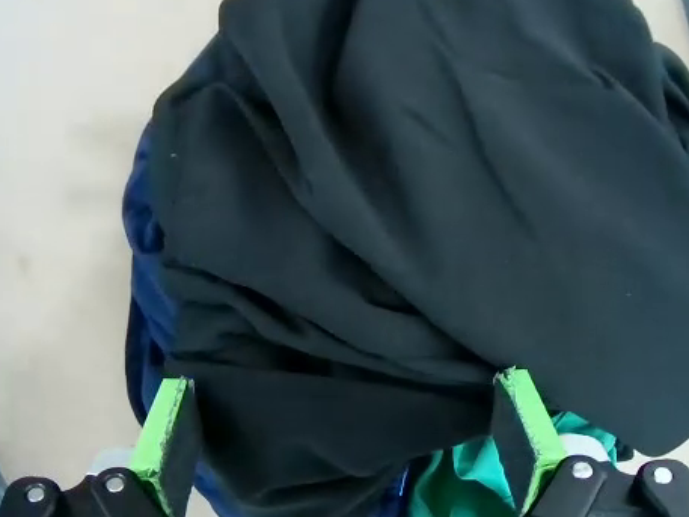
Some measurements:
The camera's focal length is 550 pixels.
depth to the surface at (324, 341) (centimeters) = 14.4
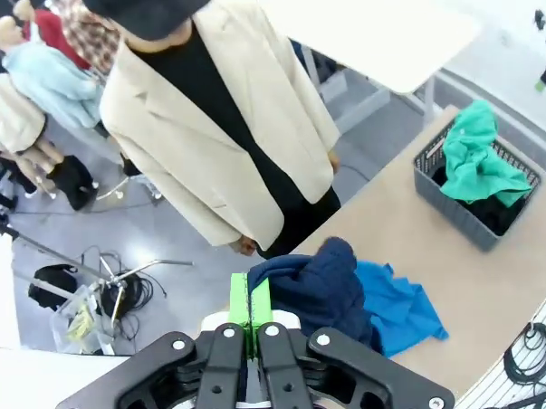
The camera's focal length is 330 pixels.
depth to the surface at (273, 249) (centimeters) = 112.8
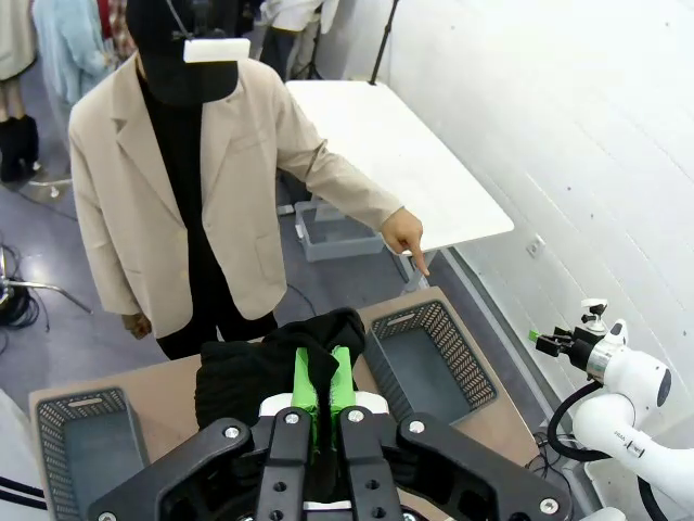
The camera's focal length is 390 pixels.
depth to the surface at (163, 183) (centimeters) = 61.7
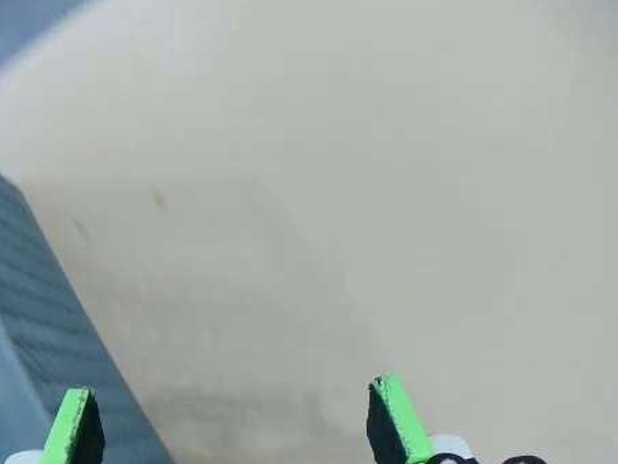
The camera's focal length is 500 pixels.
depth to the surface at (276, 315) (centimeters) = 29.7
